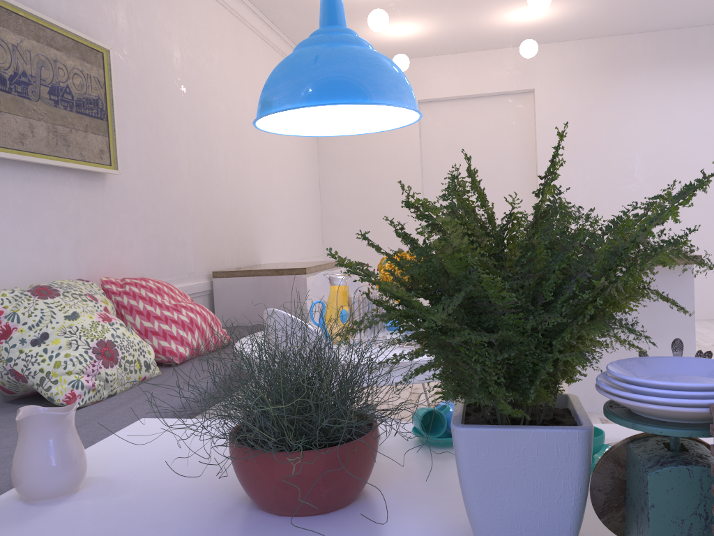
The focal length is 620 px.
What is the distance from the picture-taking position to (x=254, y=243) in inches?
198

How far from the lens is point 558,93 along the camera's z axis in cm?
644

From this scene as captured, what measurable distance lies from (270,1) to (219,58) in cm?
80

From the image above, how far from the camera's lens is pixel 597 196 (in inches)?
253

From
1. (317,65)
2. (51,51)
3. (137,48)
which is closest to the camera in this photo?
(317,65)

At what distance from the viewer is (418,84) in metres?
6.73

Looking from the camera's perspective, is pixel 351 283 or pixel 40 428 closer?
pixel 40 428

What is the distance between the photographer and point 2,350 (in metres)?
2.15

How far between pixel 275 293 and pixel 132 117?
1381 mm

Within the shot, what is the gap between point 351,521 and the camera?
0.88 meters

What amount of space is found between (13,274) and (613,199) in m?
5.66

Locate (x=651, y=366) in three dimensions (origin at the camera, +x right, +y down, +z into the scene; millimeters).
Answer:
(334, 111, 701)

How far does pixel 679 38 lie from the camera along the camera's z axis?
6.17 metres

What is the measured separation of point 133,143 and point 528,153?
455 centimetres

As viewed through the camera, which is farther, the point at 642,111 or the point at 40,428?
the point at 642,111

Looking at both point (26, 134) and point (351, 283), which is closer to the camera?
point (26, 134)

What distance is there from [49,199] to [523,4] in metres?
4.27

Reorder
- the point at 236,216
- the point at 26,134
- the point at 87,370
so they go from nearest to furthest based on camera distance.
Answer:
the point at 87,370, the point at 26,134, the point at 236,216

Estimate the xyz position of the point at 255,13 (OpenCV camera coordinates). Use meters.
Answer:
(-0.84, -2.10, 5.10)

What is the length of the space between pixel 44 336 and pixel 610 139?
19.0ft

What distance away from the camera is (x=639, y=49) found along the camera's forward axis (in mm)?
6256

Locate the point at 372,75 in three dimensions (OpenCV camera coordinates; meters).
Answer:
(0.05, -0.58, 1.85)

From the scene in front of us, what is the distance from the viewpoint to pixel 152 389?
2.34m
